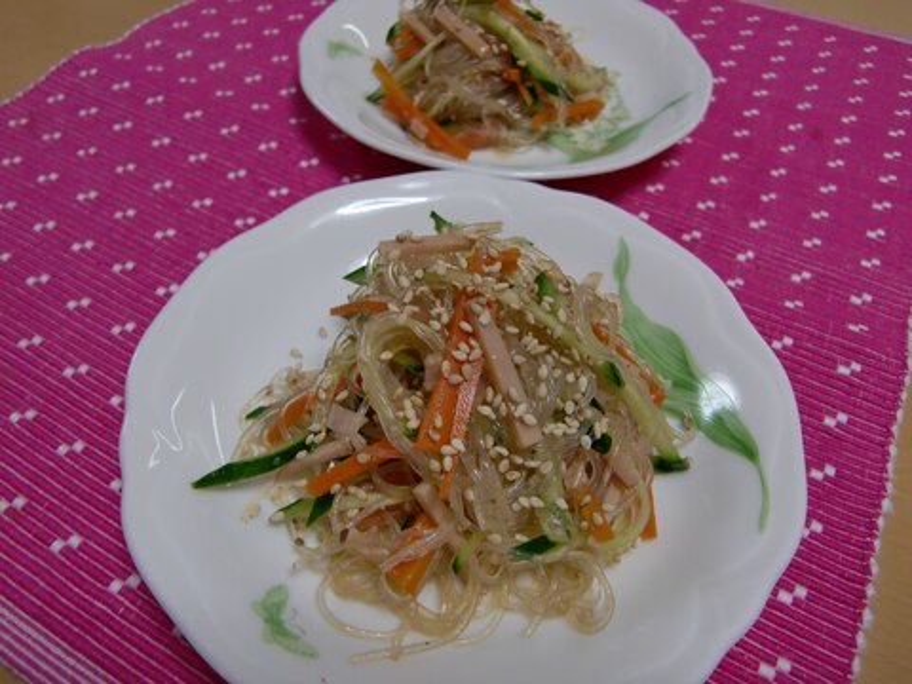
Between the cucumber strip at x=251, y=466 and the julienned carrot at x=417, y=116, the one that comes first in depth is the cucumber strip.
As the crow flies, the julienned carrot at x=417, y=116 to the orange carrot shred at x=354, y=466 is 20 cm.
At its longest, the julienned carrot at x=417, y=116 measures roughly 6 cm.
